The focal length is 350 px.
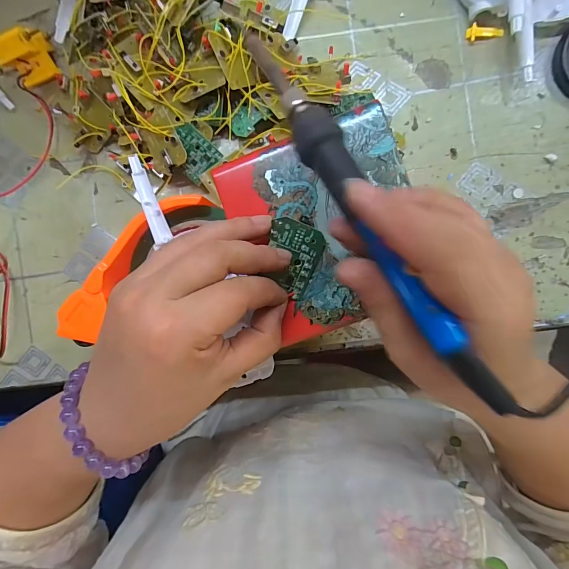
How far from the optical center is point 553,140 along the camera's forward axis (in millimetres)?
272

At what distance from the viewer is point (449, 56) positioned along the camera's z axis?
27.9 cm

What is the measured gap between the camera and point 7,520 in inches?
7.86

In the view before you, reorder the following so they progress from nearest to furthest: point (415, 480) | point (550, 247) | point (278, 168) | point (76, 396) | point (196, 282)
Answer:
point (196, 282)
point (76, 396)
point (278, 168)
point (415, 480)
point (550, 247)

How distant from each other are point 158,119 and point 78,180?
0.340 feet

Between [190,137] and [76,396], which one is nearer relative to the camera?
[76,396]

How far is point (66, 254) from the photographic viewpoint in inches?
12.61

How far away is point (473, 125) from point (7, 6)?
1.419 feet

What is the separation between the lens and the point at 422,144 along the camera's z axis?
284 millimetres

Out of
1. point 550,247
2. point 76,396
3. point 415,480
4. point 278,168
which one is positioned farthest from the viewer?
point 550,247

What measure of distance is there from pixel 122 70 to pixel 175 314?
0.244m

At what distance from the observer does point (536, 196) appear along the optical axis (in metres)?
0.274

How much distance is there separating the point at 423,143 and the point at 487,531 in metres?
0.269

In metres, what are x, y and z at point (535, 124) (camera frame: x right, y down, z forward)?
(0.198, -0.126, 0.273)

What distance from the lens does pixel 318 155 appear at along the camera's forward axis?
15.0 cm

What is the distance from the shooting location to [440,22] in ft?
0.916

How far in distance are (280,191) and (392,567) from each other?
208 millimetres

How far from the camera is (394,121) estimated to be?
285mm

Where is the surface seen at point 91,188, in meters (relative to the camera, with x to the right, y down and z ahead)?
(-0.177, -0.088, 0.316)

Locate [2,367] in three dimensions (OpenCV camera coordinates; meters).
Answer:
(-0.269, 0.079, 0.329)

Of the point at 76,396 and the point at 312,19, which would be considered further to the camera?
the point at 312,19

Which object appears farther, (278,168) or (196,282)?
(278,168)

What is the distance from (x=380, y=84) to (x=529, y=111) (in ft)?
0.386
